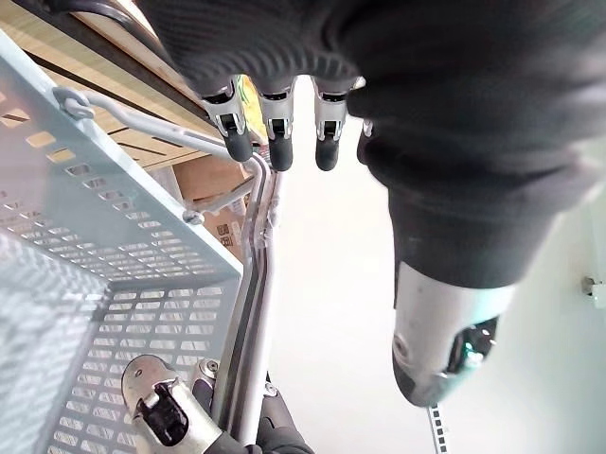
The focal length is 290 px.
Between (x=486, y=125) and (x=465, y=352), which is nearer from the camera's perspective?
(x=486, y=125)

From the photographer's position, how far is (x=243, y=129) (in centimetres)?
15.4

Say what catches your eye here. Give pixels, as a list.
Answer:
- wire handle (259, 284)

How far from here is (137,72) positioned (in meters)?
0.393

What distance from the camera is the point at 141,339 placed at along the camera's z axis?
333 millimetres

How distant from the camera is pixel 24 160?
197mm

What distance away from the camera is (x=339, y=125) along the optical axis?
152 millimetres

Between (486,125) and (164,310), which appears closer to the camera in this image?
(486,125)

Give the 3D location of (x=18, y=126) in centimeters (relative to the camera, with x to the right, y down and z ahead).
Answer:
(-17.8, -6.7, 17.0)

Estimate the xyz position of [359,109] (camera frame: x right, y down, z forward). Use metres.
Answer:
(0.011, -0.029, 0.065)

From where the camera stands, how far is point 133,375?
113mm

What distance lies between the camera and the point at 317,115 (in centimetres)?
15.0

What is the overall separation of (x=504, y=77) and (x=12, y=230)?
0.394m

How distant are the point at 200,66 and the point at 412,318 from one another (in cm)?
9.5

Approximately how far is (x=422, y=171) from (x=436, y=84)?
17 mm

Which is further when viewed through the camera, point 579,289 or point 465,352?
point 579,289

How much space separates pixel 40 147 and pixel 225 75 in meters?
0.182

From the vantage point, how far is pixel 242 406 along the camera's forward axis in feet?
0.437
